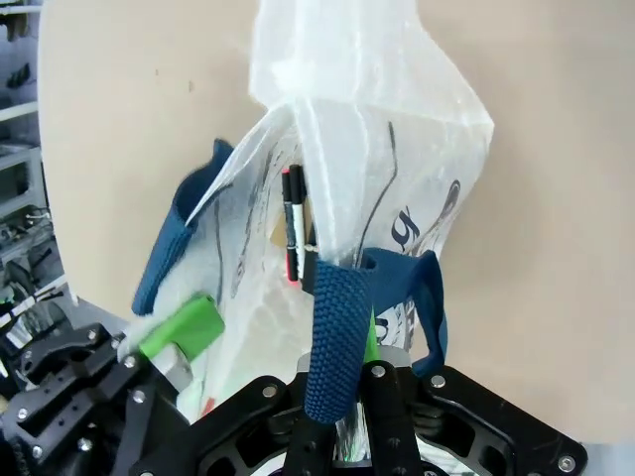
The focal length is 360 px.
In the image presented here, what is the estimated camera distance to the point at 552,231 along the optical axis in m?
0.315

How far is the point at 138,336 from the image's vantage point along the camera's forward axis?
130 mm

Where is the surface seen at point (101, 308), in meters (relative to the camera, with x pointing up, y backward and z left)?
(-0.124, -0.609, 0.427)

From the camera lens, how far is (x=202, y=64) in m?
0.355

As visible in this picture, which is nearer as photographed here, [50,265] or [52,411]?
[52,411]

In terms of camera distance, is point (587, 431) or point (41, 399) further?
point (587, 431)

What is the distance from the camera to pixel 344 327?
83mm

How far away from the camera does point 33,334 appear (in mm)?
2390

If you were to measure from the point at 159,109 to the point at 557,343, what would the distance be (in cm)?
57.3

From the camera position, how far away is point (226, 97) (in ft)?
1.194

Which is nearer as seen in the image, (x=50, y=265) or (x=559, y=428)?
(x=559, y=428)

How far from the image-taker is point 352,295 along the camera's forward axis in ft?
0.270

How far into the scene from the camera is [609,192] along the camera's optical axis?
0.276 m

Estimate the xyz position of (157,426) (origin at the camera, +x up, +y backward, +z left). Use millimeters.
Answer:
(-59, -98, 53)

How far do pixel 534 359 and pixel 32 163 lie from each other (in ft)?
7.634

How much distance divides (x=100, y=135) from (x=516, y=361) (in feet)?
2.121

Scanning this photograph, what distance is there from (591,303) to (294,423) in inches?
15.96
